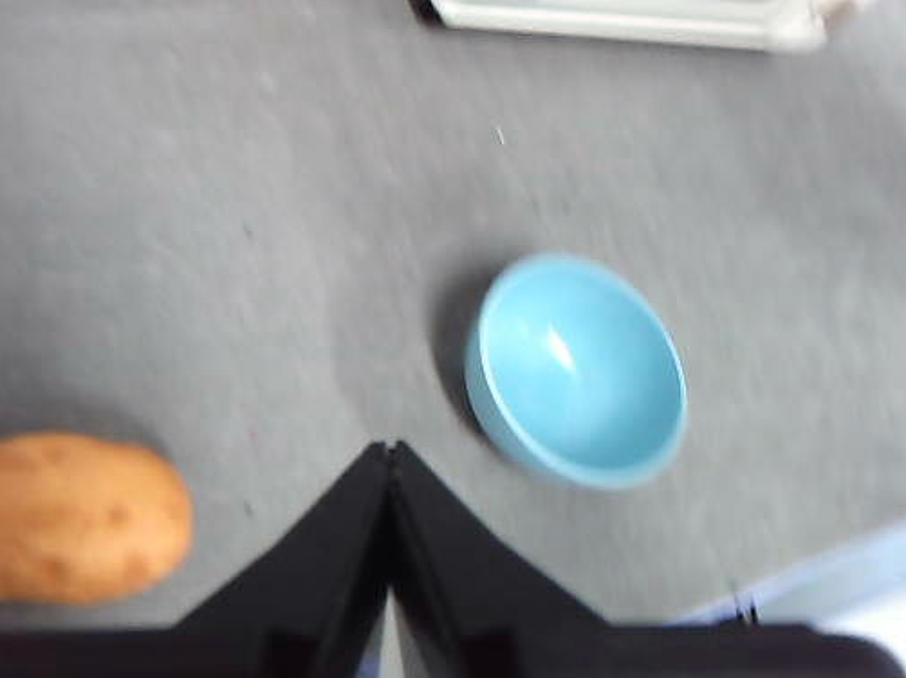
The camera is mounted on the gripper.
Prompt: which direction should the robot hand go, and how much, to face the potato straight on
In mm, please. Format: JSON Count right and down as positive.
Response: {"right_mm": -116, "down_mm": 98}

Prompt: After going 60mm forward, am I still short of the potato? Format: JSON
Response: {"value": true}

